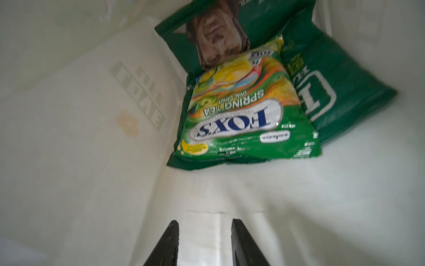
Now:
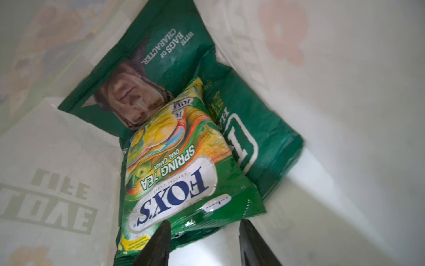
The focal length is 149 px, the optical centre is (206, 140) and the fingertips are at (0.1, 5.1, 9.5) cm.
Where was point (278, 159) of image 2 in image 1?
[356, 111]
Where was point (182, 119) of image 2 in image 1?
[258, 66]
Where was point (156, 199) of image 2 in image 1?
[217, 123]
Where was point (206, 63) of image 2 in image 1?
[297, 21]
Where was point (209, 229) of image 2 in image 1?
[256, 159]
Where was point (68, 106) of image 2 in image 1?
[162, 29]
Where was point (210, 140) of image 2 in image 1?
[283, 88]
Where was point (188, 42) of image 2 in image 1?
out of view
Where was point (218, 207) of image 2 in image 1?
[274, 141]
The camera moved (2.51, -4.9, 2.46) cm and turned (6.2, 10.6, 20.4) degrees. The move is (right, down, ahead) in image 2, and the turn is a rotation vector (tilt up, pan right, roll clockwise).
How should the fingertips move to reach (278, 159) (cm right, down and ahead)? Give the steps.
Same point in image 1: (356, 111)
Lens distortion: small
With the camera's turn undone = (356, 111) rotated by (-6.2, -10.6, -20.4) degrees = (293, 92)
Parallax in y = 92 - 159 = -67 px
Pixels from centre = 92 - 140 = -48 px
Depth = (focal length * move down - pixels from centre * move ahead) / parallax = (149 * (-4.9) - (-48) * 2.46) / (-67) = (-730.1 - (-118.08)) / (-67) = -612.02 / (-67) = 9.1 cm
Right of the camera = (x - centre x) * depth / focal length = (278 - 206) * 9.1 / 149 = 4.4 cm
Down from the camera = (y - centre y) * depth / focal length = (159 - 140) * 9.1 / 149 = 1.2 cm
From the fingertips = (right, down, depth) - fingertips = (4.4, 1.2, 9.1) - (0.1, 5.1, 9.5) = (4.3, -3.9, -0.4) cm
Is that point where the fingertips would close? no
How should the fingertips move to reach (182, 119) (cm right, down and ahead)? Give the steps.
Same point in image 1: (258, 66)
Lens distortion: small, but non-square pixels can throw off triangulation
Depth ≈ 16.2 cm
Right of the camera = (x - centre x) * depth / focal length = (182 - 206) * 16.2 / 149 = -2.6 cm
Down from the camera = (y - centre y) * depth / focal length = (119 - 140) * 16.2 / 149 = -2.3 cm
From the fingertips = (right, down, depth) - fingertips = (-2.6, -2.3, 16.2) - (0.1, 5.1, 9.5) = (-2.7, -7.4, 6.7) cm
Is that point where the fingertips would close? no
